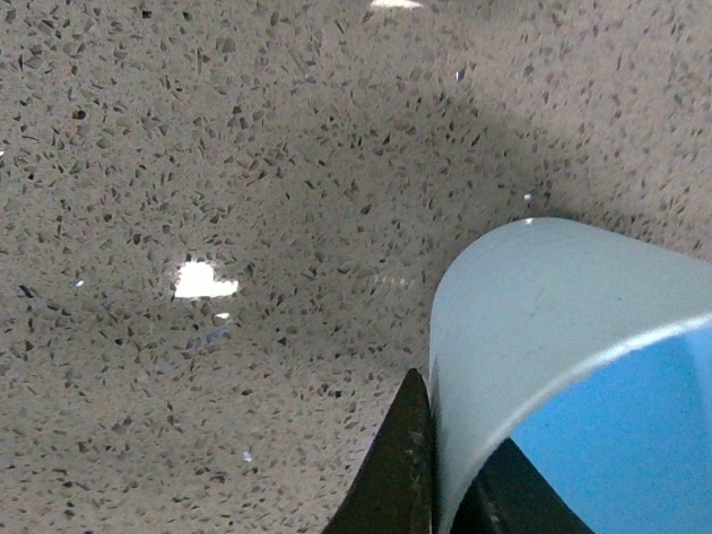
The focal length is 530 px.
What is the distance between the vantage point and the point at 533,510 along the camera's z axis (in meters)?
0.06

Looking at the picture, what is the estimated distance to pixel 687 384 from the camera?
12.5 centimetres

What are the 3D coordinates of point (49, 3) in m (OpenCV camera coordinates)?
(-0.070, -0.060, 0.125)

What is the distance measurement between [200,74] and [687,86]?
5.38 inches

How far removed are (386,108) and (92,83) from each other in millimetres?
71

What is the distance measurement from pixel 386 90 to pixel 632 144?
75 millimetres

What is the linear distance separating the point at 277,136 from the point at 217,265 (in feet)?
0.12

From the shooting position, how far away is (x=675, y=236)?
15.9cm

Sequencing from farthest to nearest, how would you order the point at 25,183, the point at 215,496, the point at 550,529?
the point at 215,496 > the point at 25,183 > the point at 550,529

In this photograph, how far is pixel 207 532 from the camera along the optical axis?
0.15m

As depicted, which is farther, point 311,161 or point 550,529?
point 311,161

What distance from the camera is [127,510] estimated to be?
14.9 centimetres

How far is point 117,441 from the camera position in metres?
0.14

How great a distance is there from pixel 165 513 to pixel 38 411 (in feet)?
0.15

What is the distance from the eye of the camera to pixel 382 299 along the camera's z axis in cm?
14.9

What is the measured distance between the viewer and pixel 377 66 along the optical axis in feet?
0.45

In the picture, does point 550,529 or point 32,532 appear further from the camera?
point 32,532

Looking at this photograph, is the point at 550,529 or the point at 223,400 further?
the point at 223,400

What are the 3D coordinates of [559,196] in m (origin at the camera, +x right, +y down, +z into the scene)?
(0.059, -0.020, 0.151)

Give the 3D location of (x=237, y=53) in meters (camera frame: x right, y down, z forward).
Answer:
(-0.029, -0.052, 0.133)

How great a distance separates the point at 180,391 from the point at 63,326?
34 millimetres

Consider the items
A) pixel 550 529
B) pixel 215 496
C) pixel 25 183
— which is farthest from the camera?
pixel 215 496

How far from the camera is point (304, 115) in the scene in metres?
0.14
